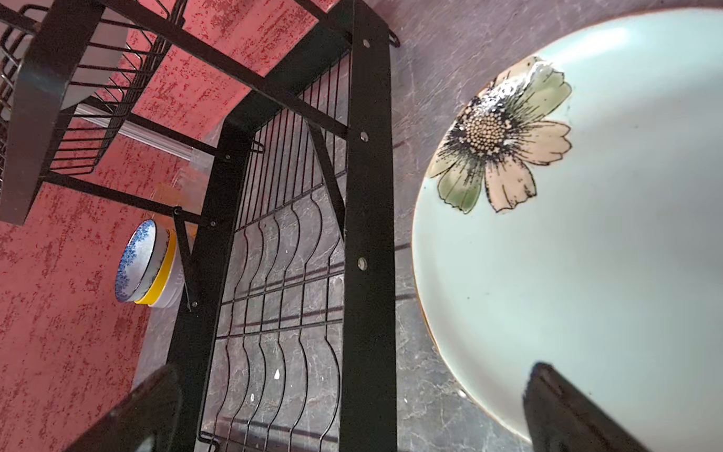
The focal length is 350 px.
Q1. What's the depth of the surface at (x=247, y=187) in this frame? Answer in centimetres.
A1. Estimated at 49.5 cm.

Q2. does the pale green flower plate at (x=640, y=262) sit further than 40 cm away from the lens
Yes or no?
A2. no

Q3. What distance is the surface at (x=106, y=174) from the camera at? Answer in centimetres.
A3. Its depth is about 77.5 cm.

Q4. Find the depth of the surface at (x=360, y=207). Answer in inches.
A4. It's roughly 10.2 in from the lens.

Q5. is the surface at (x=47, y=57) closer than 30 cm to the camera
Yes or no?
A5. yes

